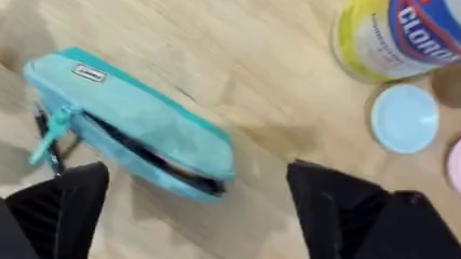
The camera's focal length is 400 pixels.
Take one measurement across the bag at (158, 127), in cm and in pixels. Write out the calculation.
Real span ≈ 21.9 cm
Edges: (36, 105), (230, 140)
Apparent span = √((230 − 36)² + (140 − 105)²) = 197 px
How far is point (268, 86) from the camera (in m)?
0.46
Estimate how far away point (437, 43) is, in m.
0.31
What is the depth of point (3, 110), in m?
0.44
